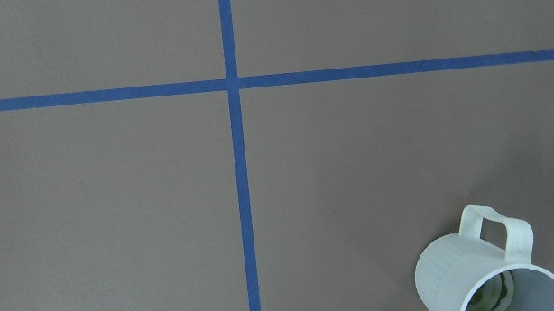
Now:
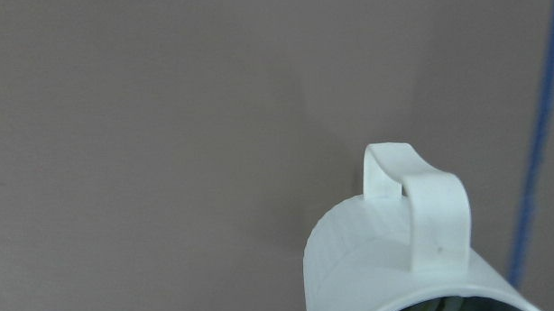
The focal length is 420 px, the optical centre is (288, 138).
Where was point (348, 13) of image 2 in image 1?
[543, 82]
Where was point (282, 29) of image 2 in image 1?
[503, 96]
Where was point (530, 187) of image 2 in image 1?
out of view
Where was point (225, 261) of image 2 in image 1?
hidden
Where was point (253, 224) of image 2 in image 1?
[496, 228]
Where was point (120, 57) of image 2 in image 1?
[406, 124]
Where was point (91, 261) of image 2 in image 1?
[390, 263]
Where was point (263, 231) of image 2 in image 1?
[503, 232]
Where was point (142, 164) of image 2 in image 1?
[421, 192]
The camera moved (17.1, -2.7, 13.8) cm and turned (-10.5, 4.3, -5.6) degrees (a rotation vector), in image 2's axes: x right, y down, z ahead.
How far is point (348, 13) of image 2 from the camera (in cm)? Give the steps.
Match in image 1: (543, 82)
Lens distortion: small
Without the rotation = (543, 82) rotated by (10.5, -4.3, 5.6) degrees = (518, 29)
Shift in x = 518 - 348 = 170 px
Pixels from centre = 518 - 288 = 230 px
Depth = (focal length · move right - pixels from centre · move ahead) / shift = (420 · 17.1 - 230 · 13.8) / 170 = (7182 - 3174) / 170 = 4008 / 170 = 23.6 cm
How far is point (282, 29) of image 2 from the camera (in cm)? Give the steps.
Match in image 1: (503, 96)
Lens distortion: small
Without the rotation = (503, 96) rotated by (10.5, -4.3, 5.6) degrees = (477, 39)
Shift in x = 477 - 282 = 195 px
Pixels from centre = 477 - 288 = 189 px
Depth = (focal length · move right - pixels from centre · move ahead) / shift = (420 · 17.1 - 189 · 13.8) / 195 = (7182 - 2608.2) / 195 = 4573.8 / 195 = 23.5 cm
